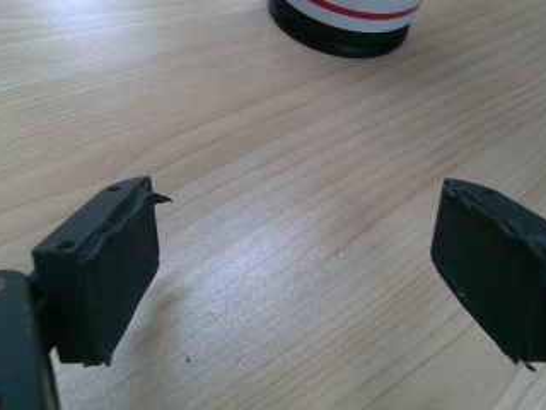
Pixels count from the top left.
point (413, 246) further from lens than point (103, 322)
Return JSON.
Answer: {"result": true}
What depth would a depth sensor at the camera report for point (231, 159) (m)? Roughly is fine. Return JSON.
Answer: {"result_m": 0.15}
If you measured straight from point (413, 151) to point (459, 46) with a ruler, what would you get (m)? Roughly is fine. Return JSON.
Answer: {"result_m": 0.10}
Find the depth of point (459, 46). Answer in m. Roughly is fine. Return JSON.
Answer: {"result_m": 0.22}
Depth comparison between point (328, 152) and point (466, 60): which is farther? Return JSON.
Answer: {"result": "point (466, 60)"}
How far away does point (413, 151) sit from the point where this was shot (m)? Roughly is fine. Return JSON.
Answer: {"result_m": 0.17}
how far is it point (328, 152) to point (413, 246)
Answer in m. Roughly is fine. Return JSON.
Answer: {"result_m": 0.05}
